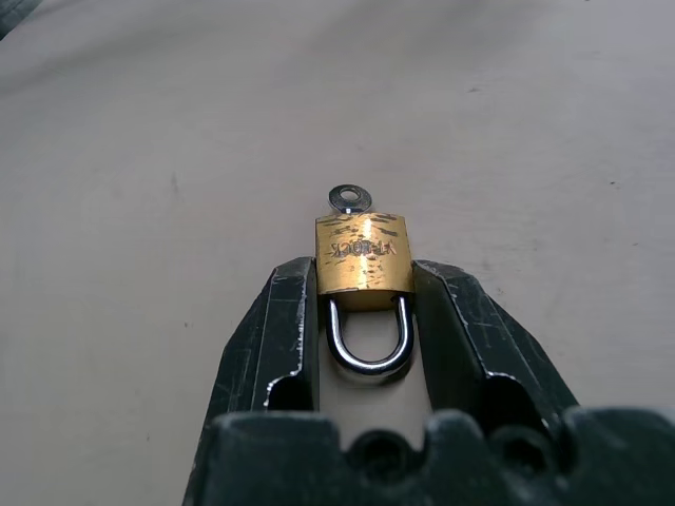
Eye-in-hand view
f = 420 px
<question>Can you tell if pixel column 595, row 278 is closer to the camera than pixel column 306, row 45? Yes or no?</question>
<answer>yes</answer>
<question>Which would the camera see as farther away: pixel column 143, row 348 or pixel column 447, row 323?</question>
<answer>pixel column 143, row 348</answer>
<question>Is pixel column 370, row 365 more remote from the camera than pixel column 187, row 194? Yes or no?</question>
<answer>no</answer>
